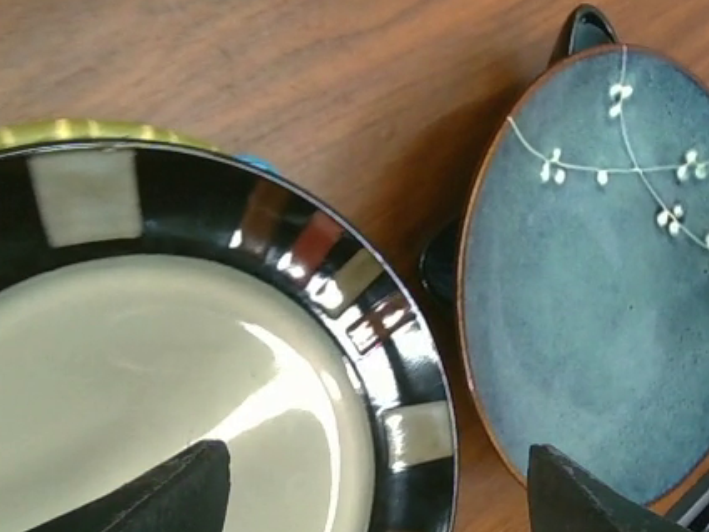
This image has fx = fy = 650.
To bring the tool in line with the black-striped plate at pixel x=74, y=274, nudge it left.
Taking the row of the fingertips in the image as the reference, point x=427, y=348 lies above it.
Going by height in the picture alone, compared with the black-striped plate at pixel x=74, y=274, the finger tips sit lower.
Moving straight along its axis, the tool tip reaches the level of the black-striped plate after 60 mm.
